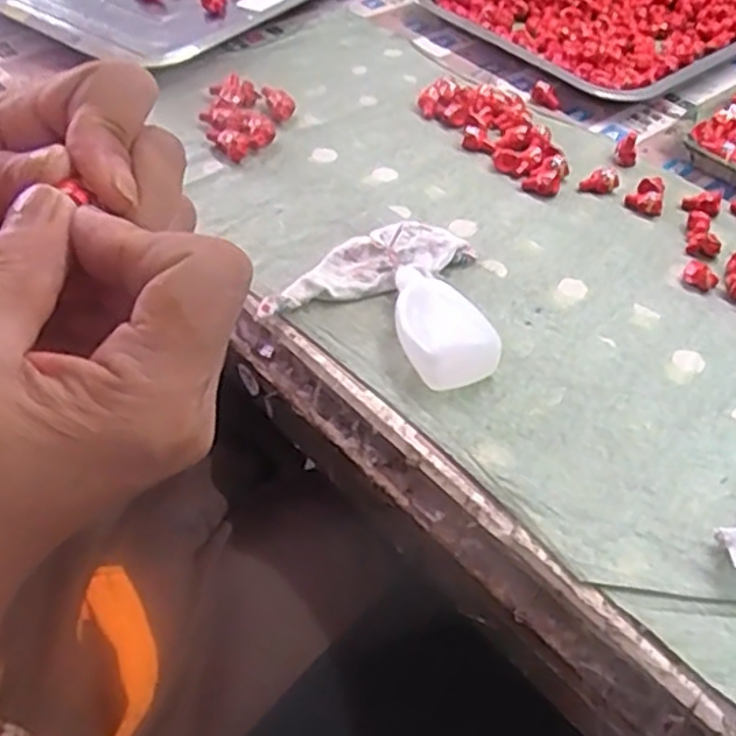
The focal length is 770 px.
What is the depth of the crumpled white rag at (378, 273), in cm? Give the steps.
Endpoints: (258, 314), (464, 240)
Actual size ~ 13.0 cm
Apparent size = sqrt((464 - 258)**2 + (314 - 240)**2) = 219 px
Distance from the camera = focal length * actual size / apparent size = 770 * 13.0 / 219 = 45.7 cm
